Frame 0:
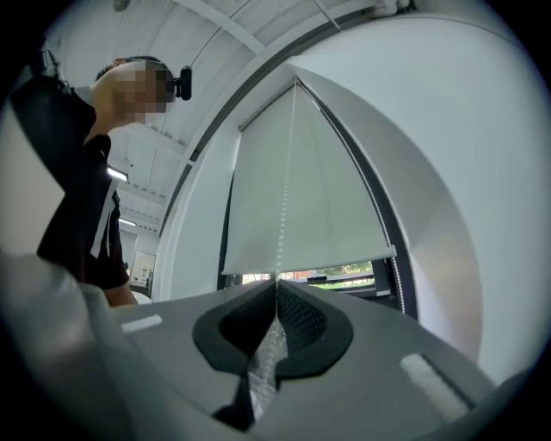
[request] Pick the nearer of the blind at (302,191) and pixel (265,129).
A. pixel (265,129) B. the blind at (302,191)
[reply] B
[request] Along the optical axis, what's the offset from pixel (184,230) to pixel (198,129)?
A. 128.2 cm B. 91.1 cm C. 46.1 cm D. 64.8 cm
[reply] D
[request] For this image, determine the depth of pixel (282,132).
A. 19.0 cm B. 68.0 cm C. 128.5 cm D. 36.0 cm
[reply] B
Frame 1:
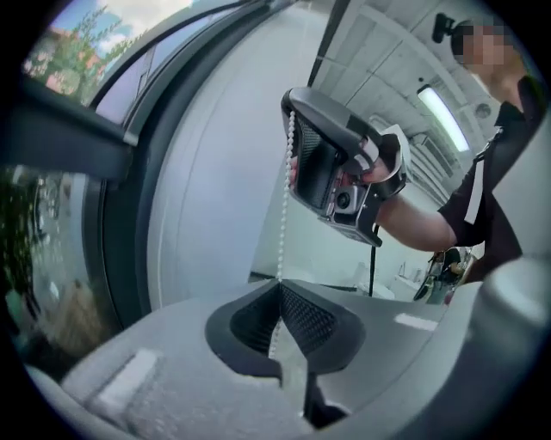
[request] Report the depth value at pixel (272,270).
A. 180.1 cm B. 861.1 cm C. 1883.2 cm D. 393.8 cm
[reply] A
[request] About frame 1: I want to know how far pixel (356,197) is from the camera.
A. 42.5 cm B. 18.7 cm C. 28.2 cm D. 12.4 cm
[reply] D
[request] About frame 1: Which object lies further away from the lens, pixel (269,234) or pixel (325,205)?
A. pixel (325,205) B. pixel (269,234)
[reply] B
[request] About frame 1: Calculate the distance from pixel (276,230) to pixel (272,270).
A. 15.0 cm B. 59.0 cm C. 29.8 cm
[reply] B
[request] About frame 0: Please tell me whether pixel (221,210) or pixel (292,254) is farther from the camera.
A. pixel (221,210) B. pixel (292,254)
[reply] A
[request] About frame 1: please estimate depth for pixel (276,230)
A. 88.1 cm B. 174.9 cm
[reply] B
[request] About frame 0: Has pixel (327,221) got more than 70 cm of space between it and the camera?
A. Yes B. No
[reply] B
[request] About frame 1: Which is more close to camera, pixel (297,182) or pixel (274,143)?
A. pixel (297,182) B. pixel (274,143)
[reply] A
